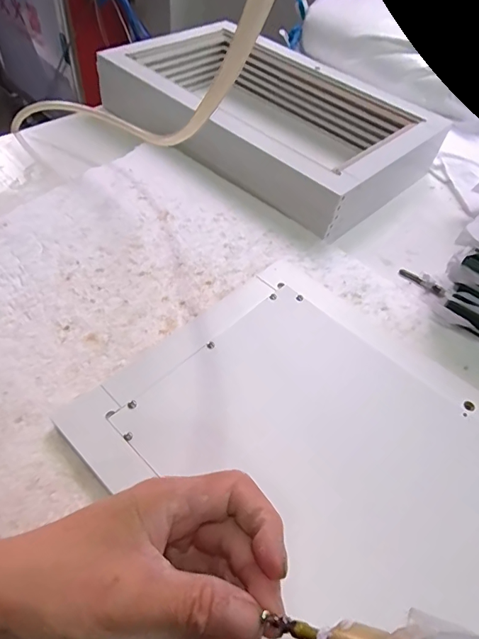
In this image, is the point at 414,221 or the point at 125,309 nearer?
the point at 125,309

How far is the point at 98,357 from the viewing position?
359 mm

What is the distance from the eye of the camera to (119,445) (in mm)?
302

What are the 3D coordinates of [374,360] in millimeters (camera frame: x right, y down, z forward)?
(116, 35, 371)

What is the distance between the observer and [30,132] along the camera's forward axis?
60.3cm

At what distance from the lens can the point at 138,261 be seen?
435mm

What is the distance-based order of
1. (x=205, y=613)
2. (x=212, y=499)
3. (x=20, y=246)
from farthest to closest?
(x=20, y=246) → (x=212, y=499) → (x=205, y=613)

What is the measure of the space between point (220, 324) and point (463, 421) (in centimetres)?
20.8

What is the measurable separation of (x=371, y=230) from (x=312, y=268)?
0.126 meters

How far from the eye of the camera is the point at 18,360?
352mm

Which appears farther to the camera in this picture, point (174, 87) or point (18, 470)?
point (174, 87)

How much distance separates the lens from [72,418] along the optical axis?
318mm

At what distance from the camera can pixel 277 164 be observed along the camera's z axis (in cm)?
46.8

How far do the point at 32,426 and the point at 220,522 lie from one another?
0.555 feet

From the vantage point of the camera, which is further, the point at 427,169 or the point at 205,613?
the point at 427,169

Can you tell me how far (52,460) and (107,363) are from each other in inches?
3.38

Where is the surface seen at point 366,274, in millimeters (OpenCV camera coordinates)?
(133, -47, 452)

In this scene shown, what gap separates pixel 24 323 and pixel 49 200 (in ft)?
0.590

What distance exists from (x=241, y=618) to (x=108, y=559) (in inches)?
2.65

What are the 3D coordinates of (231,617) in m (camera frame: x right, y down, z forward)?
(-0.004, 0.137, 0.199)

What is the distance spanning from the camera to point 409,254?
505 millimetres

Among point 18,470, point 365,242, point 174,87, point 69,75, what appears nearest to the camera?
point 18,470

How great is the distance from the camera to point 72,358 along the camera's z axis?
357mm
